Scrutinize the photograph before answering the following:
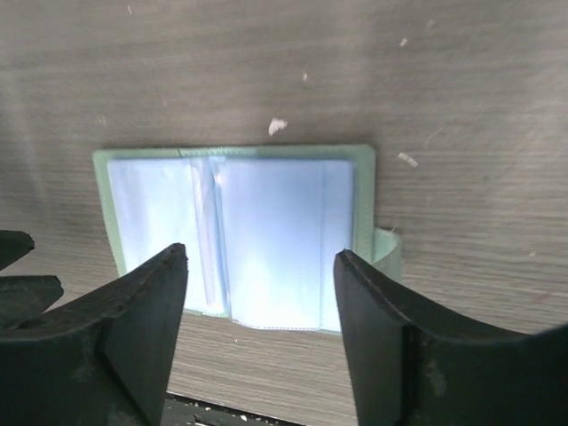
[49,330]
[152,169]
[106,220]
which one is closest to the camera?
[49,330]

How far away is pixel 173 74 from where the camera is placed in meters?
0.20

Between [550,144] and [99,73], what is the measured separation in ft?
0.74

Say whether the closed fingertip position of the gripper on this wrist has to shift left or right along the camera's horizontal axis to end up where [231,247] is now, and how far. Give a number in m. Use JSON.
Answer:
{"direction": "left", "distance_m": 0.020}

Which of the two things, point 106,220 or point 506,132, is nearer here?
point 506,132

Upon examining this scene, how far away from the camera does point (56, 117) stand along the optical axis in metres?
0.23

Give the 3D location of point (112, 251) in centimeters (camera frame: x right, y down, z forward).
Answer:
(-11.4, 2.6, 24.9)

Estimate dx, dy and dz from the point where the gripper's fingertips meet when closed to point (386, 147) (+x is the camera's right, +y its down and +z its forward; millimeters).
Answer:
(57, -48, 33)

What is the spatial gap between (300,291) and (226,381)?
97 millimetres

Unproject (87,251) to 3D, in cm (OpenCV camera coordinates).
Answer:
(-13.5, 2.6, 25.6)

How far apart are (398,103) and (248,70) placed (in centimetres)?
7.3

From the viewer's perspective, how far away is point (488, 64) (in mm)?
161

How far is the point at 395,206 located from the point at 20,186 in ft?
0.80

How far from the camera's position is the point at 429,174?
18.1cm

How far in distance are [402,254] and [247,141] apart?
0.10 m

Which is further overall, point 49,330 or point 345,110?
point 345,110

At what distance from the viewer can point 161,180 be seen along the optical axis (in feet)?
0.70

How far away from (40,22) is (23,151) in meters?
0.08

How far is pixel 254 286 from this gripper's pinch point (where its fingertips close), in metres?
0.07

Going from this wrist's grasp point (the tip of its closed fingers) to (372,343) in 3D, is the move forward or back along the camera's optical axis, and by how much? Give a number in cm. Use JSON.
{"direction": "back", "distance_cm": 4.9}

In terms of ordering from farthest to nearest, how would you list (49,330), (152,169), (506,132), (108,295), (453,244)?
(152,169) → (453,244) → (506,132) → (108,295) → (49,330)

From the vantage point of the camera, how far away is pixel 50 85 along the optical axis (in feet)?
0.73

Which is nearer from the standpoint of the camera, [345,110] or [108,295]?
[108,295]

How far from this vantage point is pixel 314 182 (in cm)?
19.2

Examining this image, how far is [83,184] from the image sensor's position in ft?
0.78

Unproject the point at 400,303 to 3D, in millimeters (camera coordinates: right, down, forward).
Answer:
(28, 22, 93)

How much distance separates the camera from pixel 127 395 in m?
0.09
